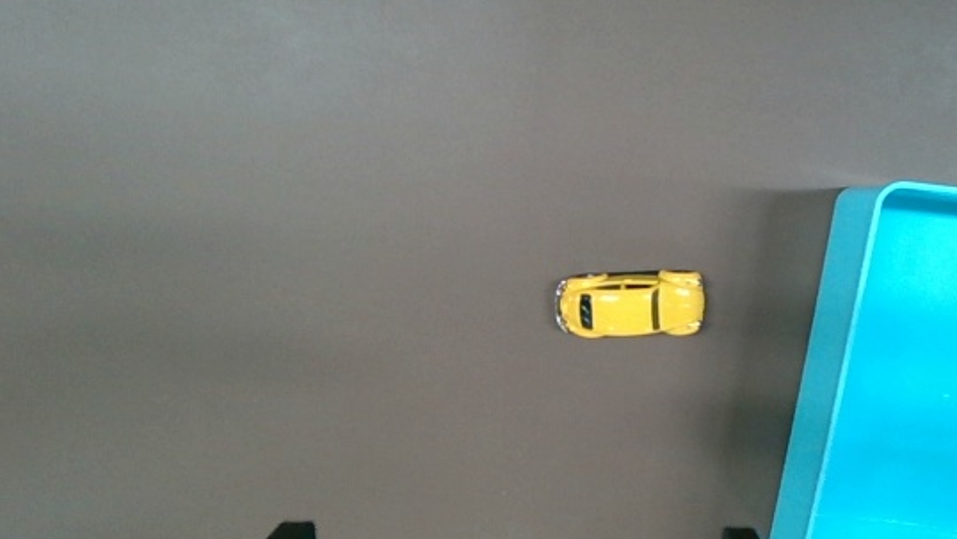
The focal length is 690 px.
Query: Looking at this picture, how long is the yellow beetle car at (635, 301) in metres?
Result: 0.11 m.
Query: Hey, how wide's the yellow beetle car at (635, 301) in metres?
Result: 0.05 m.
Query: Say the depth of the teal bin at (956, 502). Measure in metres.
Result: 0.54 m.
